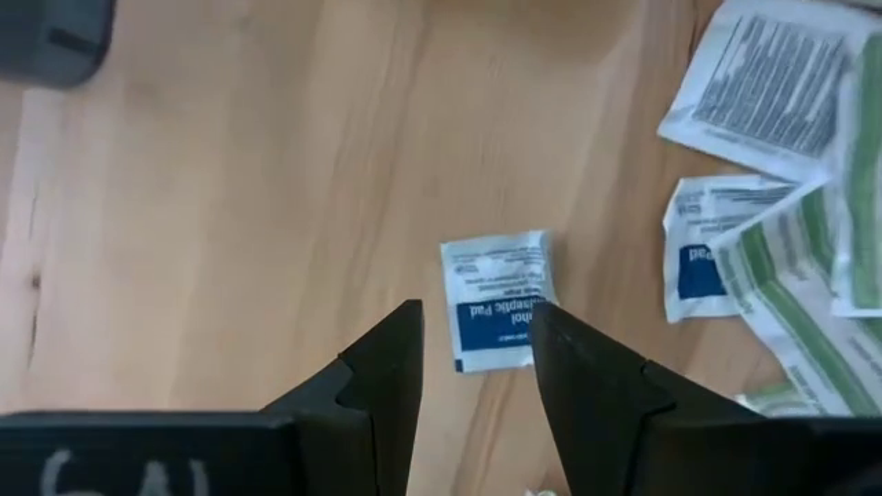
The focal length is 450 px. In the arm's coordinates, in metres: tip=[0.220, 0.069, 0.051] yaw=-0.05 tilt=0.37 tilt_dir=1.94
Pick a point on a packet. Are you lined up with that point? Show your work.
Packet: at (498, 266)
Going straight down, the gripper lands at: (495, 303)
Error right in the image ~ 0.001 m
Error up in the image ~ 0.014 m
Image right, in the arm's axes = (cos(yaw), sin(yaw)) = (cos(-0.05), sin(-0.05)) = (0.999, -0.050)
Image up, in the arm's axes = (-sin(yaw), cos(yaw)) = (0.050, 0.999)
Move = error right * image right + error up * image up = 0.001 * (0.999, -0.050) + 0.014 * (0.050, 0.999) = (0.002, 0.014) m
Goal = tip + move = (0.220, 0.069) + (0.002, 0.014) = (0.222, 0.083) m
Length of the move = sqrt(0.002**2 + 0.014**2) = 0.014 m
Lined up (within 0.02 m)? 0.014 < 0.02, so yes
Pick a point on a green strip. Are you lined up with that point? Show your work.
Green strip: at (804, 328)
Going straight down, the gripper lands at: (495, 303)
Error right in the image ~ 0.102 m
Error up in the image ~ -0.006 m
Image right, in the arm's axes = (cos(yaw), sin(yaw)) = (cos(-0.05), sin(-0.05)) = (0.999, -0.050)
Image up, in the arm's axes = (-sin(yaw), cos(yaw)) = (0.050, 0.999)
Move = error right * image right + error up * image up = 0.102 * (0.999, -0.050) + (-0.006) * (0.050, 0.999) = (0.102, -0.011) m
Goal = tip + move = (0.220, 0.069) + (0.102, -0.011) = (0.322, 0.058) m
Length of the move = sqrt(0.102**2 + (-0.011)**2) = 0.103 m
Lined up (within 0.02 m)? 0.103 >= 0.02, so no
